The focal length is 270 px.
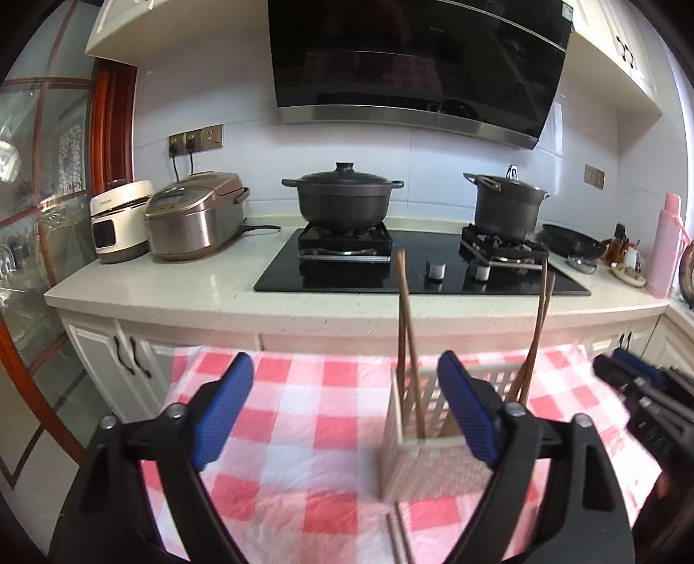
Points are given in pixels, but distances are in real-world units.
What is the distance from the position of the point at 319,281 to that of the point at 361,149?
576 mm

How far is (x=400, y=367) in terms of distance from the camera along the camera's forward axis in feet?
0.73

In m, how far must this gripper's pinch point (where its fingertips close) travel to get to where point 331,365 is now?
0.33

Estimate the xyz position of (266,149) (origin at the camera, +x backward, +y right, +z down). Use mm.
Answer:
(-835, -283, -483)

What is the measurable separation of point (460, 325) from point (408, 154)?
2.224ft

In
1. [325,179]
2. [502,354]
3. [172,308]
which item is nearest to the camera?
[172,308]

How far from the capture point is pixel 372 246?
60.6 centimetres

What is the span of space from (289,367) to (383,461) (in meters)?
0.23

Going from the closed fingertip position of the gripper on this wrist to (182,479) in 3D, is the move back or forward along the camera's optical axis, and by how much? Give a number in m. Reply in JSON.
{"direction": "back", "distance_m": 0.086}

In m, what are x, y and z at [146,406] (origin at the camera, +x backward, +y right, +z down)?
(-0.595, -0.618, 0.373)

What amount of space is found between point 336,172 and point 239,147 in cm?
49.1

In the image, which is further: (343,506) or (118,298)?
(118,298)

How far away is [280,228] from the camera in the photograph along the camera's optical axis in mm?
883

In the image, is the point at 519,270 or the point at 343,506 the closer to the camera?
the point at 343,506

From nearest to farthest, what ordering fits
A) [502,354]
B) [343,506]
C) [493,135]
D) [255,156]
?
1. [343,506]
2. [502,354]
3. [493,135]
4. [255,156]

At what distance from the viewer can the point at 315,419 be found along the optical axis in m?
0.34

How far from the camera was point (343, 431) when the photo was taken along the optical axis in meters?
0.32

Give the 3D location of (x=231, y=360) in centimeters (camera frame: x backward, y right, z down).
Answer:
(-44.0, -20.7, 13.5)

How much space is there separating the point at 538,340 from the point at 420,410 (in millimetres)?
132

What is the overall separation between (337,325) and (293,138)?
0.72m

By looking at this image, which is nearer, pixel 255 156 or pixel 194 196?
pixel 194 196

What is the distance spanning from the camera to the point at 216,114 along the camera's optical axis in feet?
2.50

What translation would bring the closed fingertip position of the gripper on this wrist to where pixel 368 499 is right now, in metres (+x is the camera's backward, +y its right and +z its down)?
(-0.096, 0.026, 0.203)

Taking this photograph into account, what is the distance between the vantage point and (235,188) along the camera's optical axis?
707 mm

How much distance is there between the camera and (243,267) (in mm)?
580

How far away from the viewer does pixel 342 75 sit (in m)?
0.59

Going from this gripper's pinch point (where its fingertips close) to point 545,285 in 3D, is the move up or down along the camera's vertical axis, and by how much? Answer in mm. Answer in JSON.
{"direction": "up", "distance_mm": 35}
